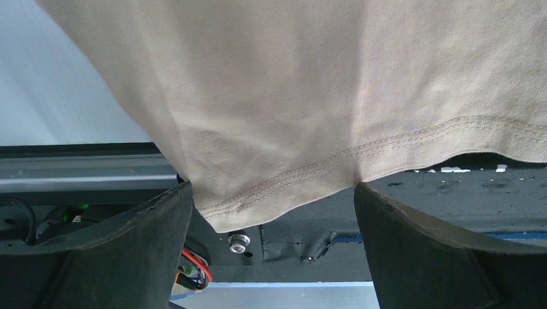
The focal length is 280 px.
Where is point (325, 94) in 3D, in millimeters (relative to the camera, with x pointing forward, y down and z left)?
(120, -26, -22)

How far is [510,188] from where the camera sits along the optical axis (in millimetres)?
156

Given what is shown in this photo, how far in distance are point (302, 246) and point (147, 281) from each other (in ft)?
0.39

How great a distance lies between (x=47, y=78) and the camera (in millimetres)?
119

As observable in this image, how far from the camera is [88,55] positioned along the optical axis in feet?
0.36

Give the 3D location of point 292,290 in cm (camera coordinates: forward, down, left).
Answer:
(23.8, 11.7, -1.5)

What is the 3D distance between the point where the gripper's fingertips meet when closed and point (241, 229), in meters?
0.05

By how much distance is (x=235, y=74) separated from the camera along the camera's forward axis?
0.11m

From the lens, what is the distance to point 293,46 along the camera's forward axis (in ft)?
0.35

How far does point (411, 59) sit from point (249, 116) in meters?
0.07

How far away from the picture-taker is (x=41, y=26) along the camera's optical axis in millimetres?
105

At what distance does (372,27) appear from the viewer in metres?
0.10

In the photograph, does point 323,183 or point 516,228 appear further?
point 516,228

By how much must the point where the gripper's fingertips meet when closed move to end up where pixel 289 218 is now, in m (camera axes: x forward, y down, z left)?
(0.026, 0.021, -0.011)

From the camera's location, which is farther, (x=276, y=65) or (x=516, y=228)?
(x=516, y=228)

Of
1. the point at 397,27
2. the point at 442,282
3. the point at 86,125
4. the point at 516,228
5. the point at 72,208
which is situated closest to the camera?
the point at 442,282

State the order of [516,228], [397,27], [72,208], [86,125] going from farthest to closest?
[516,228]
[72,208]
[86,125]
[397,27]

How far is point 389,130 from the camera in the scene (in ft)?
0.43

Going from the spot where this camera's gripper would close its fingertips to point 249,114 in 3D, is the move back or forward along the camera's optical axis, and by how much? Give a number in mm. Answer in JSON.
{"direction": "back", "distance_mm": 23}

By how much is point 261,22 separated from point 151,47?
0.04m

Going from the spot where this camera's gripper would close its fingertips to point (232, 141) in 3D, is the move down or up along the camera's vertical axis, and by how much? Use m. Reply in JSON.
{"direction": "up", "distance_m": 0.026}

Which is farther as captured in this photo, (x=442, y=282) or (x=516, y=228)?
(x=516, y=228)

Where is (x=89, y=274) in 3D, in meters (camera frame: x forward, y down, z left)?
(0.066, 0.029, 0.045)

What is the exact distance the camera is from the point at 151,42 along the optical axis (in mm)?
104

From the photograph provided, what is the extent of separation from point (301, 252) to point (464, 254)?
5.79 inches

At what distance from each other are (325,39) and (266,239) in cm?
13.5
